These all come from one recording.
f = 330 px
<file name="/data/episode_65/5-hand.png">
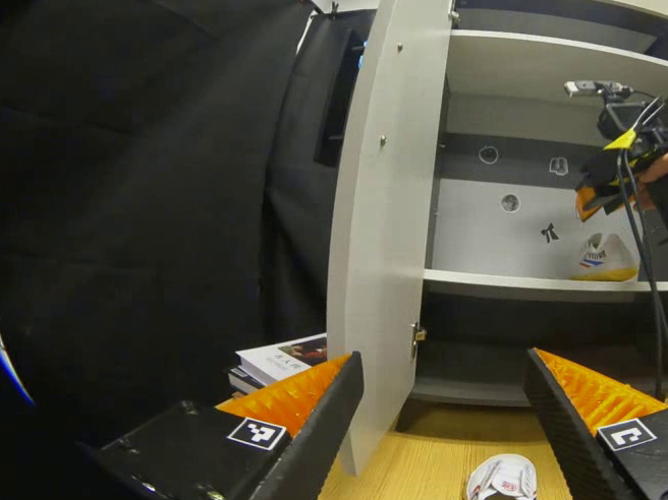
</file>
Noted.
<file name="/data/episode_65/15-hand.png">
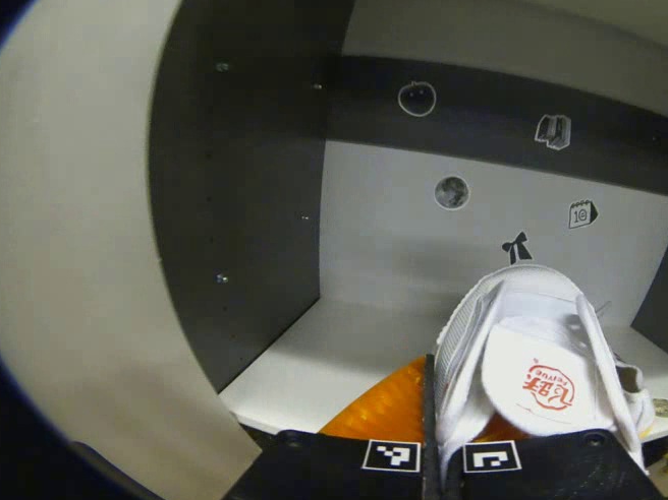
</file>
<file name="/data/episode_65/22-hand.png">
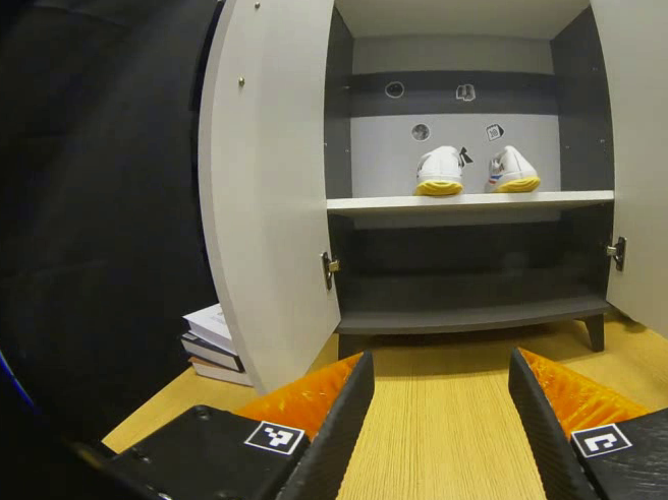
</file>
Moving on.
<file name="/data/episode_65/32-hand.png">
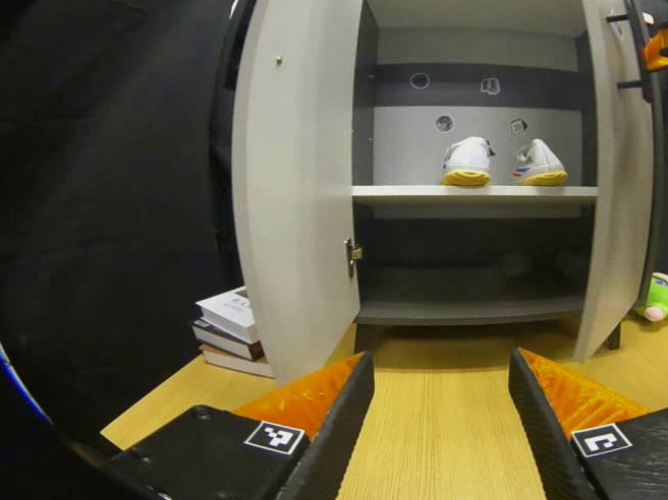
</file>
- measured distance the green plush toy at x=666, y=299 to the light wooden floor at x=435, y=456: 505 mm.
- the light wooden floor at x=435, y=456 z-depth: 290 mm.
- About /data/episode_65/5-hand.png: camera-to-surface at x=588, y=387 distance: 83 mm.
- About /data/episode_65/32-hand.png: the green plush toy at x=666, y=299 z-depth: 347 mm.
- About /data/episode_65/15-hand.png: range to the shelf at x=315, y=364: 297 mm.
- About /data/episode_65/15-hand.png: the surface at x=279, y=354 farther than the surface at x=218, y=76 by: 158 mm.
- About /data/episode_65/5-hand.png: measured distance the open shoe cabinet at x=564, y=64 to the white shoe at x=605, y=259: 378 mm.
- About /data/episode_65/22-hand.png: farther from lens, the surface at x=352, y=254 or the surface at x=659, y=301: The surface at x=352, y=254.
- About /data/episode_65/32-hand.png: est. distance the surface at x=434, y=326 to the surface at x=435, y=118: 491 mm.
